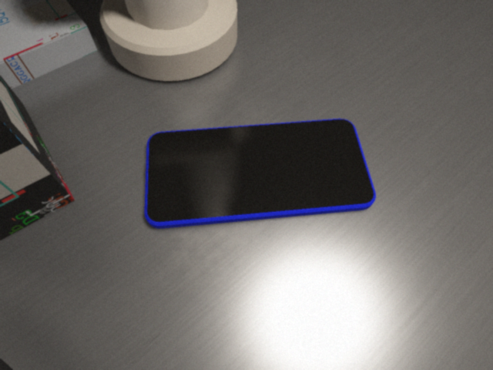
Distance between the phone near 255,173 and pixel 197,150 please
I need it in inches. 1.8
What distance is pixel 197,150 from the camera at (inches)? 10.4
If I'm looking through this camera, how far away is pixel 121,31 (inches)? 11.2
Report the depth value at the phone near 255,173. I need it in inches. 10.1
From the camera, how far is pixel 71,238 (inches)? 9.4
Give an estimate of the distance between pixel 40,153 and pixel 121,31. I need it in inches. 4.8
